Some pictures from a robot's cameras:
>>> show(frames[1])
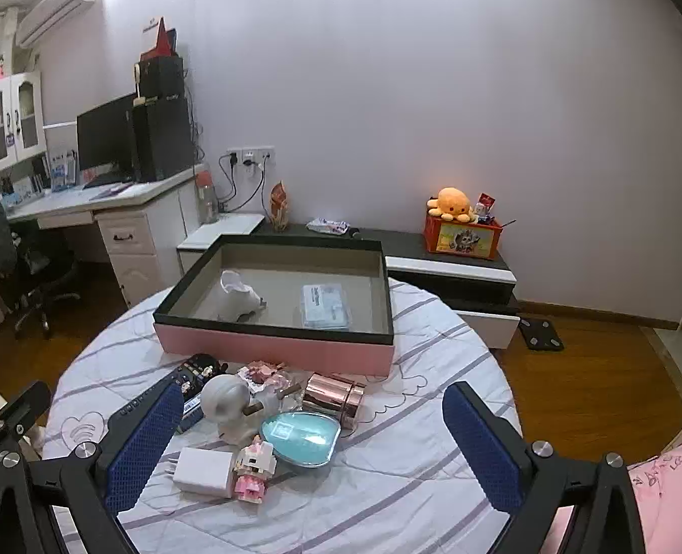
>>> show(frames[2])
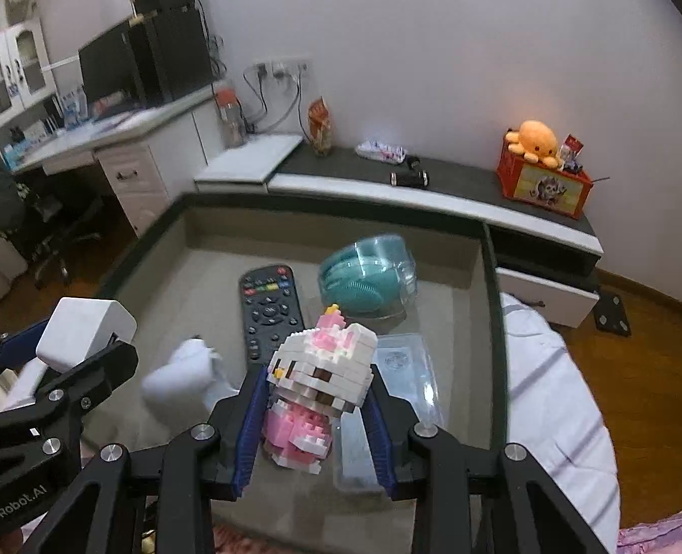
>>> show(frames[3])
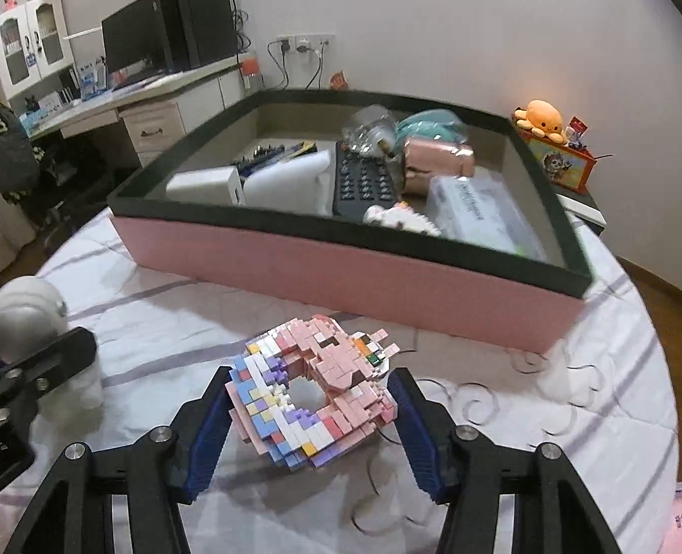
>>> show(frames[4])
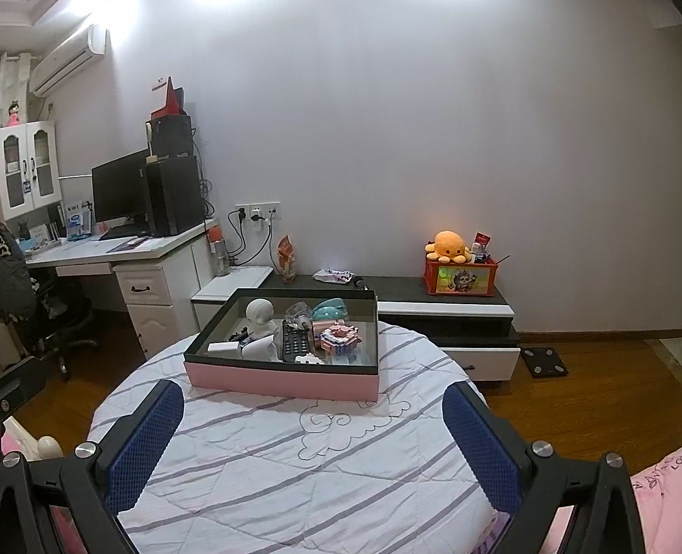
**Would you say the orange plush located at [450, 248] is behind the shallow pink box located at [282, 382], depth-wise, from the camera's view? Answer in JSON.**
{"answer": true}

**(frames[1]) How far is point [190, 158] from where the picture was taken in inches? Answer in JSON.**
{"answer_in": 51.6}

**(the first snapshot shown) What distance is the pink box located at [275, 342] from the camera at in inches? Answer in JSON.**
{"answer_in": 12.6}

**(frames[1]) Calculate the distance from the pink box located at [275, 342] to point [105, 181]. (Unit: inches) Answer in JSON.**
{"answer_in": 62.9}

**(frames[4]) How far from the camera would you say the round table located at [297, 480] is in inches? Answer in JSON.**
{"answer_in": 10.9}

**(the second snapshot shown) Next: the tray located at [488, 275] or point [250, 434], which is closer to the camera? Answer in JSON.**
{"answer": "point [250, 434]"}

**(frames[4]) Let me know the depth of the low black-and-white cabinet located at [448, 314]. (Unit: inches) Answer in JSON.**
{"answer_in": 48.5}

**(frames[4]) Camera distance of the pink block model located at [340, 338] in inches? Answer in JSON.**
{"answer_in": 18.0}

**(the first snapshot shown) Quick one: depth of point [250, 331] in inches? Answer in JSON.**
{"answer_in": 12.5}

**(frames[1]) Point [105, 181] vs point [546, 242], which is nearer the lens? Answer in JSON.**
{"answer": "point [105, 181]"}

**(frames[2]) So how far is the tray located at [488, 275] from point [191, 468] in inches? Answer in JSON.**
{"answer_in": 8.1}

